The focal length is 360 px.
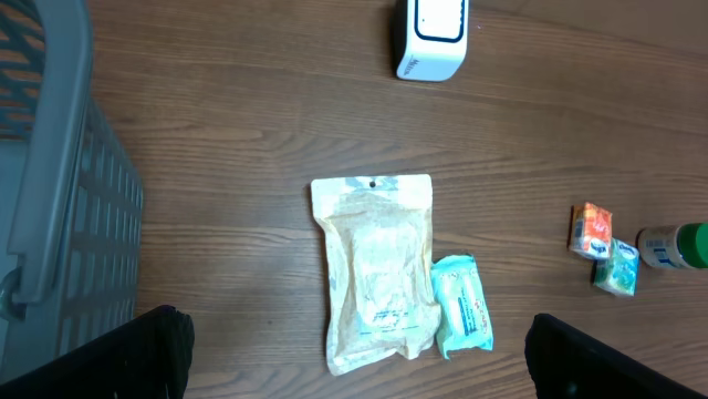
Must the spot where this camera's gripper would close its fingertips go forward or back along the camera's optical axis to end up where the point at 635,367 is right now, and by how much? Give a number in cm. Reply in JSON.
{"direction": "back", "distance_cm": 3.0}

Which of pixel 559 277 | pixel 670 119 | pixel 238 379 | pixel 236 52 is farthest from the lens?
pixel 670 119

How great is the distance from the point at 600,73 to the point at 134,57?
2.406 feet

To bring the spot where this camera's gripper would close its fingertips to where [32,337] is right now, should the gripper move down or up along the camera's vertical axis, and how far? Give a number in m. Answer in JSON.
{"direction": "down", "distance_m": 0.020}

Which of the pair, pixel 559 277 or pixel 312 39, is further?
pixel 559 277

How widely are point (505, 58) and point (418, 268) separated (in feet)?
1.253

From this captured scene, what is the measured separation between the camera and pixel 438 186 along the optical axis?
0.508m

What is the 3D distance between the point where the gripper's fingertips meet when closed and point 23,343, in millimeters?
138

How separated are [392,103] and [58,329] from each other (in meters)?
0.447

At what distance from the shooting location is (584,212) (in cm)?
53.8

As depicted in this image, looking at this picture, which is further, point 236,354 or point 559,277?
point 559,277

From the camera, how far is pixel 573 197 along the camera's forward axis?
0.569m

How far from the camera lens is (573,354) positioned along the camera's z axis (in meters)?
0.076

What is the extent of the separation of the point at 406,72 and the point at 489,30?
19.2cm

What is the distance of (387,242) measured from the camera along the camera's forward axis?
0.440 m

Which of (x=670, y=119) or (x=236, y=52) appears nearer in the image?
(x=236, y=52)

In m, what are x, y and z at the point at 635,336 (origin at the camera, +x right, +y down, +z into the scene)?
(0.436, 0.211, 0.554)

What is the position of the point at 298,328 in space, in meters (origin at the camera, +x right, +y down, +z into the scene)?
(-0.068, 0.152, 0.426)

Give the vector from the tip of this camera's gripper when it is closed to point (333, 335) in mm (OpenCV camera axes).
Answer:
(-24, 122, 319)

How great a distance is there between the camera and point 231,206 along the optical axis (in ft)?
1.410

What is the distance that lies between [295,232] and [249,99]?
0.591 feet

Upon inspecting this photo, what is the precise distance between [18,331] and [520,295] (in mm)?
531

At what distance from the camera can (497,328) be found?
49.4 centimetres

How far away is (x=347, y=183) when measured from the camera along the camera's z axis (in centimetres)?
45.1

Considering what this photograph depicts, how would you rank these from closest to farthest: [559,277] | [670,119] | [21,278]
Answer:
[21,278] → [559,277] → [670,119]

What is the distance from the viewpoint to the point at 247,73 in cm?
46.4

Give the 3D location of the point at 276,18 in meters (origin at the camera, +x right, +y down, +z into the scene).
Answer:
(-0.109, -0.249, 0.488)
